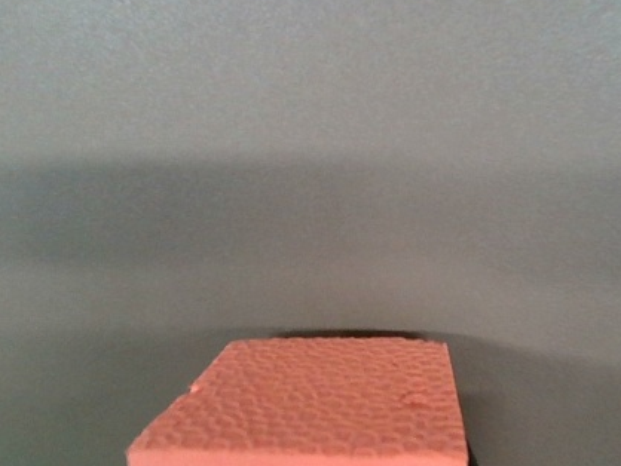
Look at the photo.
A straight line from the orange block at pixel (303, 434) to the spot at pixel (152, 339) would be 9 centimetres long.
Of the orange block at pixel (303, 434) and the spot at pixel (548, 3), the lower depth value goes to the orange block at pixel (303, 434).
From where the picture was taken, the spot at pixel (5, 107) is about 18 centimetres away.
Measured from the camera, the closer of the spot at pixel (519, 132) and the spot at pixel (336, 450) is the spot at pixel (336, 450).
The spot at pixel (152, 339) is at a depth of 19 centimetres.
The scene depth at the spot at pixel (291, 117) is 16 centimetres.
